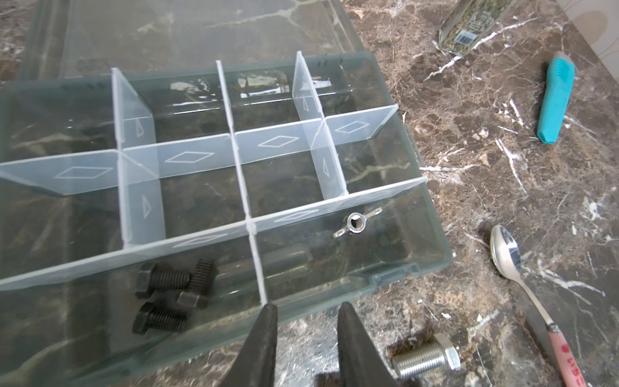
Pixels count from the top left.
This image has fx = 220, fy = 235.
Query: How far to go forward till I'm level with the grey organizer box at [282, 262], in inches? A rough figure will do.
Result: 3 in.
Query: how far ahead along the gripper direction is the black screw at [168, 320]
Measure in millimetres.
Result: 43 mm.
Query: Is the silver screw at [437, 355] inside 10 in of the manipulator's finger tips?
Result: Yes.
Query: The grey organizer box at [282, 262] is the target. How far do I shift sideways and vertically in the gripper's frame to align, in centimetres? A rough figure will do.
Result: Left 2 cm / down 5 cm.
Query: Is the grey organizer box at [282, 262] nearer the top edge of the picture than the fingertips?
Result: Yes.
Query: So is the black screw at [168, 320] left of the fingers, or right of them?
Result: Left.
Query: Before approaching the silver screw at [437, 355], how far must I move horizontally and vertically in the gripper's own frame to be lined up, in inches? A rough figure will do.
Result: Right 4 in / down 4 in.
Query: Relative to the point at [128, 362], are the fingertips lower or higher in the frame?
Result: Higher.
